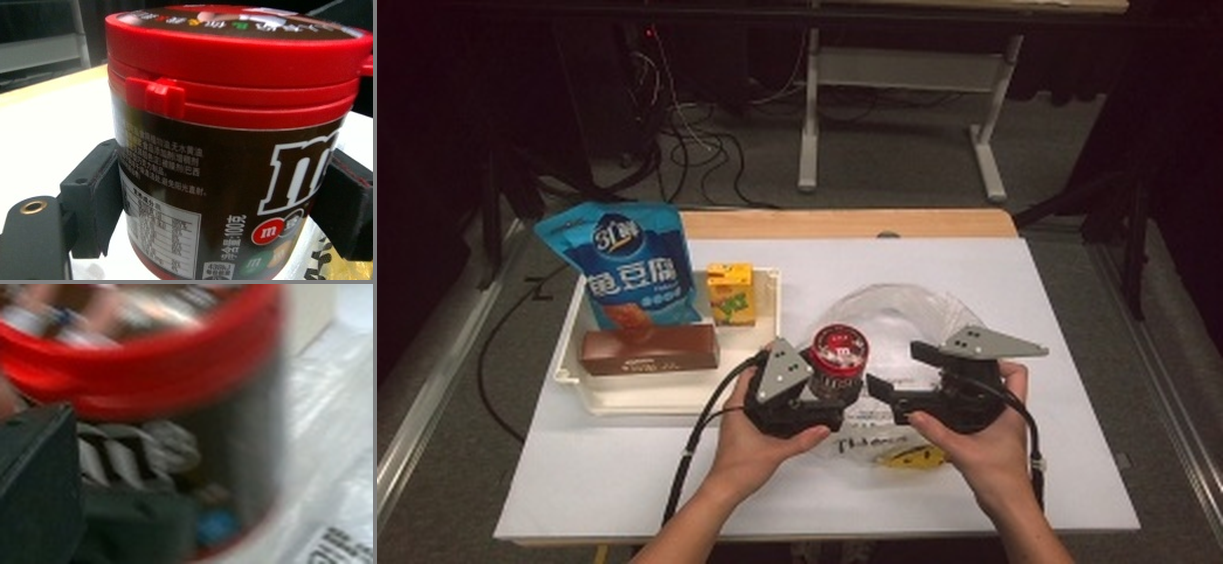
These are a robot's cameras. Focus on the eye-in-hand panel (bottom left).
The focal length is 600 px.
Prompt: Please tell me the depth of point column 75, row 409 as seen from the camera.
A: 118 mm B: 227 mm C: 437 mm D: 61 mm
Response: A

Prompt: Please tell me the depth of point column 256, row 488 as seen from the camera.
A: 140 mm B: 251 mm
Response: A

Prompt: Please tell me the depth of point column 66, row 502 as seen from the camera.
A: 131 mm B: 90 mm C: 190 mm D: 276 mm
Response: B

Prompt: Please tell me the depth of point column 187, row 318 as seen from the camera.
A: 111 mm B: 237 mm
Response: A

